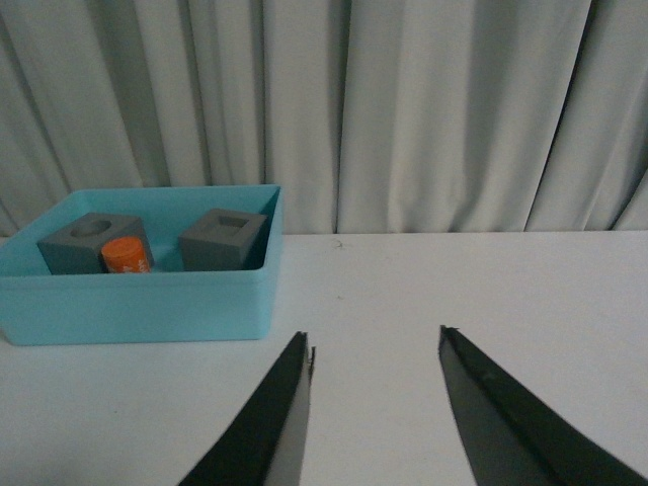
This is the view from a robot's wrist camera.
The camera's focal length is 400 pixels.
tool tip to the blue box near (62, 313) ... 45.0 cm.
